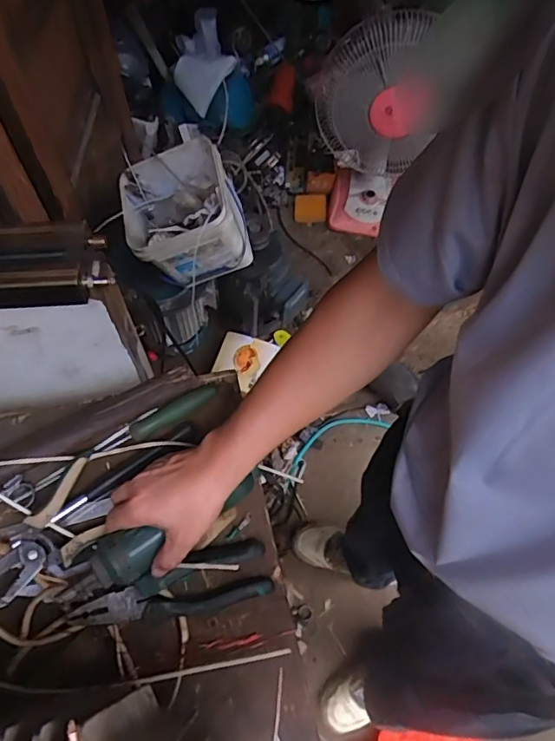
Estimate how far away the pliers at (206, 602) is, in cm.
51.7
